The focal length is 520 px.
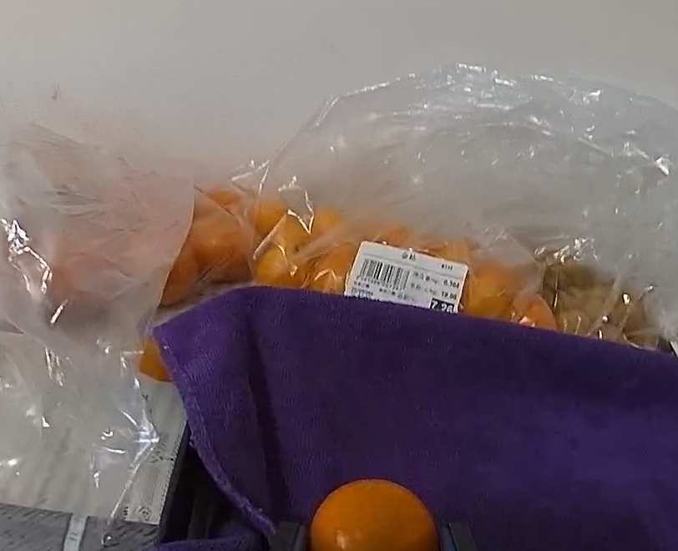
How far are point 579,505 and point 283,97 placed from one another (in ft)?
0.95

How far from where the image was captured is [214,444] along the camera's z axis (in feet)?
0.46

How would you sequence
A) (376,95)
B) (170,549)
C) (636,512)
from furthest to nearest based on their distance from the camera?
(376,95)
(636,512)
(170,549)

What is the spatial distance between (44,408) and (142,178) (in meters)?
0.14

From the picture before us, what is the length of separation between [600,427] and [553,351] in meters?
0.04

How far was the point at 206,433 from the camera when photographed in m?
0.14

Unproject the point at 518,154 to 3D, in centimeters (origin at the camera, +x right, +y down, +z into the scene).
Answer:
(10.7, -7.9, 30.0)

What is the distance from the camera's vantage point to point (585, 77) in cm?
31.8

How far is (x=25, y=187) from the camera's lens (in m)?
0.20

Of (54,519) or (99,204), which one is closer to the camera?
(54,519)

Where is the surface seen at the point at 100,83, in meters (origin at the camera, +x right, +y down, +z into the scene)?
(-0.163, -0.142, 0.314)

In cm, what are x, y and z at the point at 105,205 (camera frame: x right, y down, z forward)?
(-10.9, -3.8, 22.5)

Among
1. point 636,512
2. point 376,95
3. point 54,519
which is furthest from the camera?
point 376,95

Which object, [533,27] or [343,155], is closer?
[343,155]

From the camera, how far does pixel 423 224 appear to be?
285 millimetres

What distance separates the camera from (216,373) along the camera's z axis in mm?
165

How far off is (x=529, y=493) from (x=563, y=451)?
0.114ft

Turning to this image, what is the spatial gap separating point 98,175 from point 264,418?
15.8 centimetres

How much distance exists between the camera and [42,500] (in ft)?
0.45

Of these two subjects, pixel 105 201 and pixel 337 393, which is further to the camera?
pixel 105 201

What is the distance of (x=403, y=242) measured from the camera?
0.27 m

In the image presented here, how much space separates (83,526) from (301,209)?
0.631 ft

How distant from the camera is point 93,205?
22.0cm
